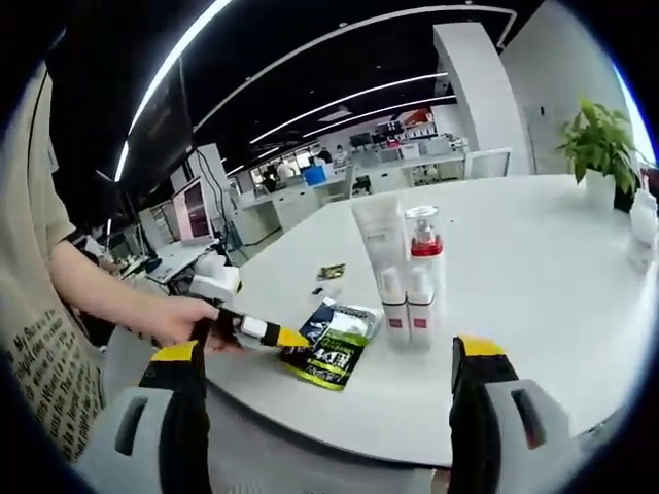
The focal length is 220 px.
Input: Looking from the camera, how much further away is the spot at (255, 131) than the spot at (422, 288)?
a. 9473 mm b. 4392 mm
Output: b. 4392 mm
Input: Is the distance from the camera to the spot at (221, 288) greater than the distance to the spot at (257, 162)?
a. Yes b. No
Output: b. No
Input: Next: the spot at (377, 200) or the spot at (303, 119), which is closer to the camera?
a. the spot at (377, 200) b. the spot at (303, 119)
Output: a. the spot at (377, 200)
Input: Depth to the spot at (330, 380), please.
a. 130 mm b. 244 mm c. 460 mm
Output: b. 244 mm
